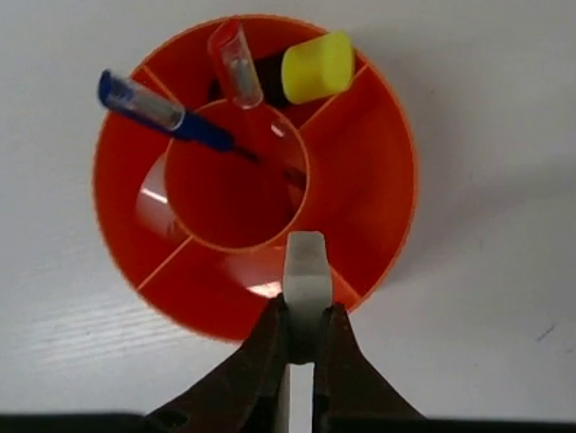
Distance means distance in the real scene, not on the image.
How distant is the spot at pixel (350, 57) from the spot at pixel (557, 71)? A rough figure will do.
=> 6 in
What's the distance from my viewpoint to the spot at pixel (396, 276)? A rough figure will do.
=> 13 in
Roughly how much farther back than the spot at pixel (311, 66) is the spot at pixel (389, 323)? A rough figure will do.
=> 3 in
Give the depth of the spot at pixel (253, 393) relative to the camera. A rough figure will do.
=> 3 in
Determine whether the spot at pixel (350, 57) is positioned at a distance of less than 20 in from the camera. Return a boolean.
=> True
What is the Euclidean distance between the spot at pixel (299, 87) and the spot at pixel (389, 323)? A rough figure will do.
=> 6 in
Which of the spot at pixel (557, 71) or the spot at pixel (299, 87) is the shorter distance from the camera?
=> The spot at pixel (299, 87)
